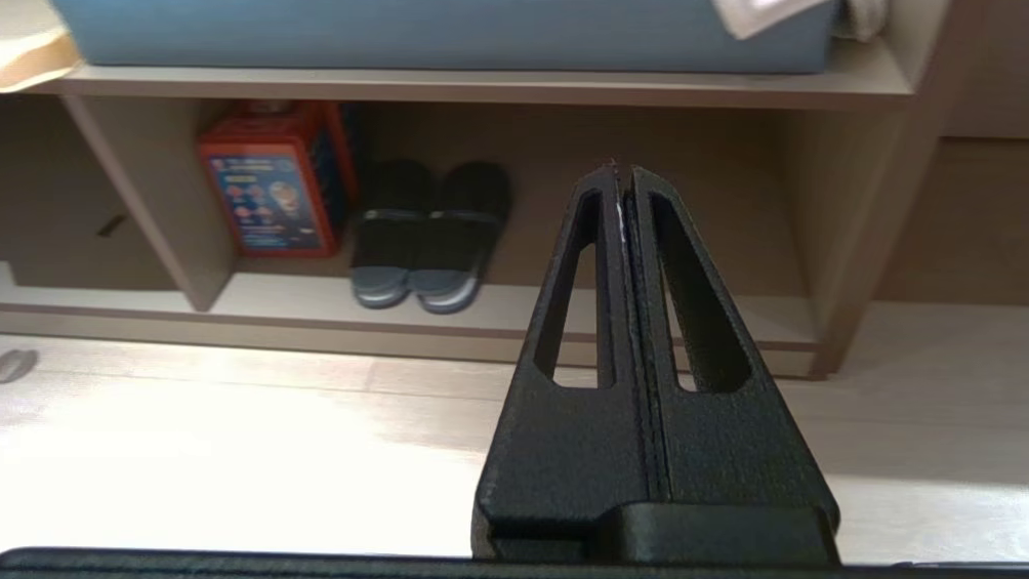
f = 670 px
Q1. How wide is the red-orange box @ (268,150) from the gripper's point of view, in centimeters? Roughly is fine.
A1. Around 15 centimeters.

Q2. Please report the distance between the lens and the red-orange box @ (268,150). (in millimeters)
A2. Around 825 millimeters.

